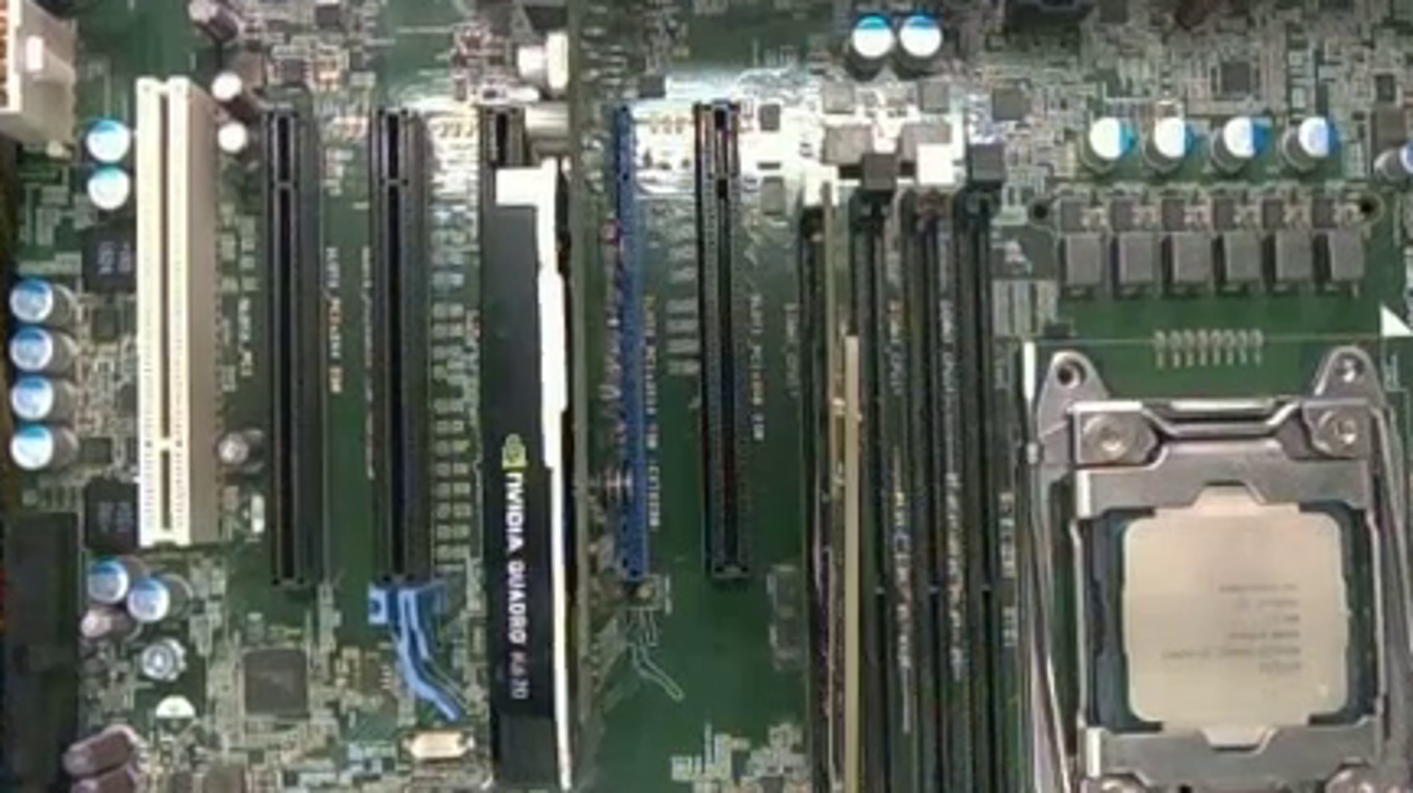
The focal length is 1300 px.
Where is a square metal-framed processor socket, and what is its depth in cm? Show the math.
Location: (1228, 621)
Opposite edges: (1021, 620), (1409, 603)
Size in the image = √((1409 - 1021)² + (620 - 603)²) = 388 px
Actual size ≈ 7.6 cm
Distance = focal length × actual size / size in the image = 1300 × 7.6 / 388 = 25.5 cm
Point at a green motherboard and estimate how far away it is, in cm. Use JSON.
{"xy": [667, 735], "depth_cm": 24.8}
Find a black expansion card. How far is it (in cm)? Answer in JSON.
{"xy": [523, 478], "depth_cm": 18.0}
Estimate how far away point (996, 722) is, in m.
0.25
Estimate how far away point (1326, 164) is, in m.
0.26
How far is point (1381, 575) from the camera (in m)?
0.25
